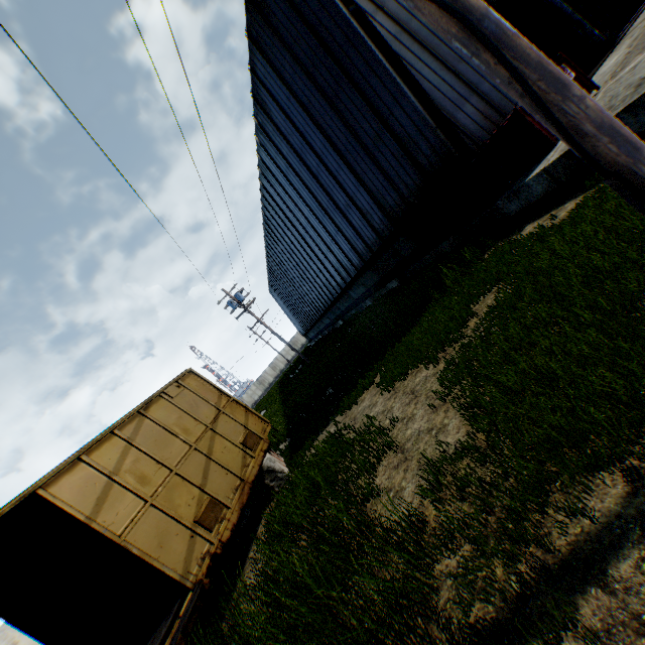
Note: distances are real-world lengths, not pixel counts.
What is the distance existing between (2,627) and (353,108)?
838 inches

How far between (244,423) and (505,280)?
7.78 m

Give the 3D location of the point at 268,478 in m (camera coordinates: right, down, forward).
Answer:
(-1.47, 4.24, 8.79)

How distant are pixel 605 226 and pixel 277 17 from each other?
39.7 feet

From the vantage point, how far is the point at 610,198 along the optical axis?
15.1 feet

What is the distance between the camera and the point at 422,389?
226 inches

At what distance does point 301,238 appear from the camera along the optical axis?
22.5 meters

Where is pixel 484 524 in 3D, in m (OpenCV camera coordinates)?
(1.38, 1.73, 2.76)

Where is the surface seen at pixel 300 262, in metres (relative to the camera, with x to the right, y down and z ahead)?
(-1.79, -4.96, 26.69)

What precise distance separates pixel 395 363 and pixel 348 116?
28.1 ft

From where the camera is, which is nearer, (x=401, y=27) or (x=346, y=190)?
(x=401, y=27)

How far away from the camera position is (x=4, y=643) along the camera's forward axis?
10.9 metres

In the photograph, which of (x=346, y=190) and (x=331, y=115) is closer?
(x=331, y=115)

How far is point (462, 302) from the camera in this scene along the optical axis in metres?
6.86

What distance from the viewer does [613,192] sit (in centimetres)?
455

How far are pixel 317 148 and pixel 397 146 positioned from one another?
515 cm

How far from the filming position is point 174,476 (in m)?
6.97

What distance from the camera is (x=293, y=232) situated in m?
23.5

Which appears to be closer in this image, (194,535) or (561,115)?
(561,115)

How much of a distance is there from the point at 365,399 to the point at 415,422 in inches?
123

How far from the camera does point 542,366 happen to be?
337cm

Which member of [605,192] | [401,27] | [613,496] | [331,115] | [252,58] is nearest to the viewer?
[613,496]

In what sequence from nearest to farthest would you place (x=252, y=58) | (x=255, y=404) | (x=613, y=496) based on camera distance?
(x=613, y=496)
(x=252, y=58)
(x=255, y=404)
